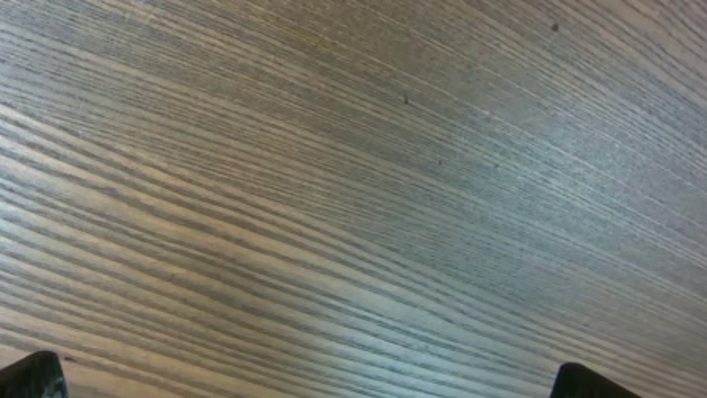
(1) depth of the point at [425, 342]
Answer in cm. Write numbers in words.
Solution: Twenty-six centimetres
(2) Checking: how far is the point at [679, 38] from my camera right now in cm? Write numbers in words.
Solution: Twenty-two centimetres
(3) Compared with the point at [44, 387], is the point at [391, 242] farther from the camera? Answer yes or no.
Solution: Yes
